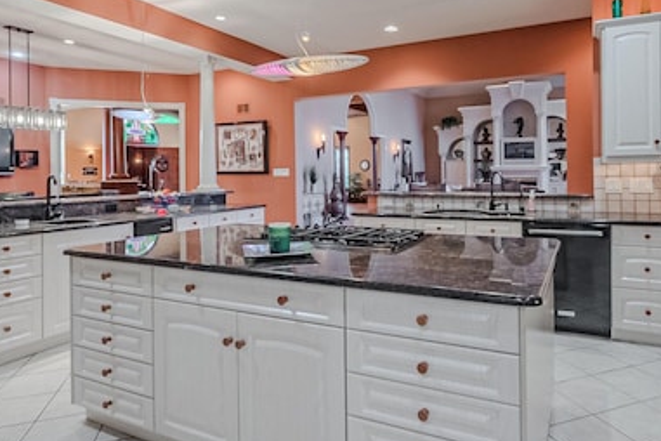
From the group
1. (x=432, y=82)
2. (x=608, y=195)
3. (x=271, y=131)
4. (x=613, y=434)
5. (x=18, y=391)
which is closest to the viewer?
(x=613, y=434)

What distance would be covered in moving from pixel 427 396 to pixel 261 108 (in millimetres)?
6033

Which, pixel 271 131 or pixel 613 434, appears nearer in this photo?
pixel 613 434

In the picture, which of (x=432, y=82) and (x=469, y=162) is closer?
(x=432, y=82)

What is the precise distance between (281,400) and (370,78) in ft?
15.8

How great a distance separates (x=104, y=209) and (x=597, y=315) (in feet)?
14.8

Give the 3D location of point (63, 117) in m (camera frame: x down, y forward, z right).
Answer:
(-1.26, 5.77, -3.11)

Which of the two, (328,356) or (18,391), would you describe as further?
(18,391)

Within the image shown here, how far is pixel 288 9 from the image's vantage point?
4588mm

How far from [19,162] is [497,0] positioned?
22.3 ft

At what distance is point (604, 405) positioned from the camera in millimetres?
2493

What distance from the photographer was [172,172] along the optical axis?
1393cm

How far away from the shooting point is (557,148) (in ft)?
32.6

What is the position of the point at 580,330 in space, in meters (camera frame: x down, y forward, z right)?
(0.83, 3.53, 1.93)

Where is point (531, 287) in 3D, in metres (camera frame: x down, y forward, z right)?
(0.20, 1.44, 0.64)

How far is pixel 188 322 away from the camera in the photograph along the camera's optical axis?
81.6 inches

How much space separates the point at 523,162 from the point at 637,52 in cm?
684

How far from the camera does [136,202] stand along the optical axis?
5414 millimetres

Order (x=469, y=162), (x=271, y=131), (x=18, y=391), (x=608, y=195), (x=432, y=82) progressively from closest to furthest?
(x=18, y=391) < (x=608, y=195) < (x=432, y=82) < (x=271, y=131) < (x=469, y=162)

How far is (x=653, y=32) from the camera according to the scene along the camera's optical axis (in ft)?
10.1

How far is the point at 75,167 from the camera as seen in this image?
12.0 meters

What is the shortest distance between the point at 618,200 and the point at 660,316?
97cm

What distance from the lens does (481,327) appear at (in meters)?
1.43
